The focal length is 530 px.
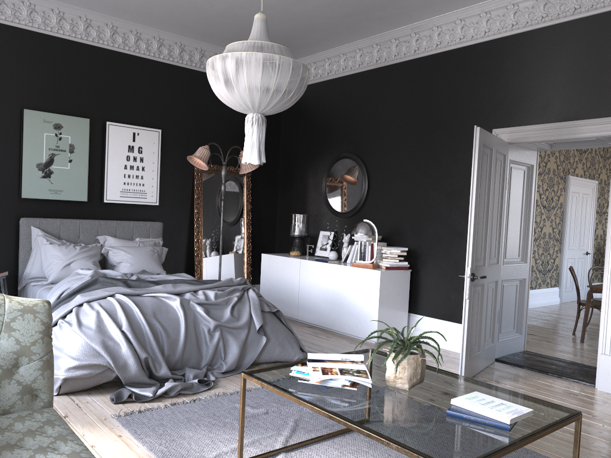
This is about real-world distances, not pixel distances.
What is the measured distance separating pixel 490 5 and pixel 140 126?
4582 millimetres

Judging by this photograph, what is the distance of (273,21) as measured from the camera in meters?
6.65

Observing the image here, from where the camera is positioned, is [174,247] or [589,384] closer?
[589,384]

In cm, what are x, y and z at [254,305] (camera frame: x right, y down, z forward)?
(-51, 65, 526)

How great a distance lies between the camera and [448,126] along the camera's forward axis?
6.25 m

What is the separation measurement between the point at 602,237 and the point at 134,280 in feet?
34.4

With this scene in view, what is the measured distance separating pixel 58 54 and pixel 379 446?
590 centimetres

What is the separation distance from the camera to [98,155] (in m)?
6.88

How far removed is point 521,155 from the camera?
5.91 m

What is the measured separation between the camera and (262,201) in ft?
28.2

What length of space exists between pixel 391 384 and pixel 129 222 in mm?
5137

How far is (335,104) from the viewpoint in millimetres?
7756

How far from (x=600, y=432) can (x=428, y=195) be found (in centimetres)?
330

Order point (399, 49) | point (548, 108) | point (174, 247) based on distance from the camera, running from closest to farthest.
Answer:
point (548, 108)
point (399, 49)
point (174, 247)

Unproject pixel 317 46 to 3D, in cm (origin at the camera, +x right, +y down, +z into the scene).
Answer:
(17, -276, 757)

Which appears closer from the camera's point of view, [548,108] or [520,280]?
[548,108]

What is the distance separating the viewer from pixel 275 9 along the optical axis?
6.26 meters

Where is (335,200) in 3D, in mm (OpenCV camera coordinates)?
(429, -566, 7690)

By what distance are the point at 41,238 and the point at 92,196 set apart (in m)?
0.93

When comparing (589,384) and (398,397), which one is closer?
(398,397)

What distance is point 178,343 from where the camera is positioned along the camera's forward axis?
15.2 feet

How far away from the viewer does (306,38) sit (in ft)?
23.7

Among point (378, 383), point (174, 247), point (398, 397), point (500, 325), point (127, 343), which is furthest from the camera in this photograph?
point (174, 247)
